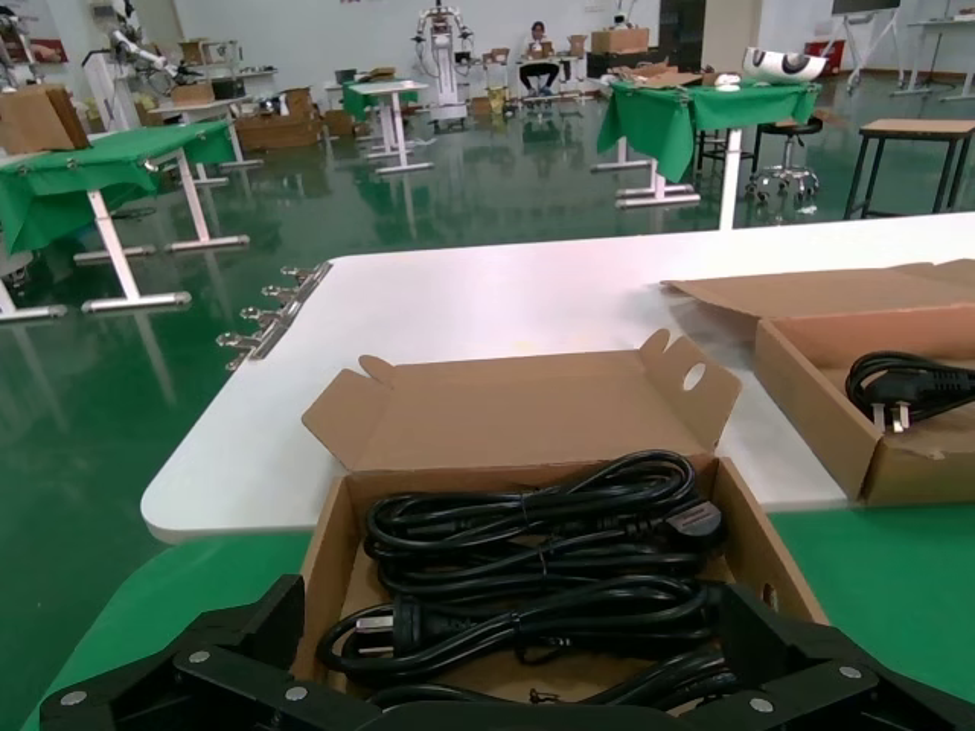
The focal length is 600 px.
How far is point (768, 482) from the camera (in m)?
0.395
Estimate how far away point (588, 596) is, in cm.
29.2
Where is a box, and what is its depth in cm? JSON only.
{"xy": [628, 38], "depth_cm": 416.2}
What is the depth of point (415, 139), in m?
5.670
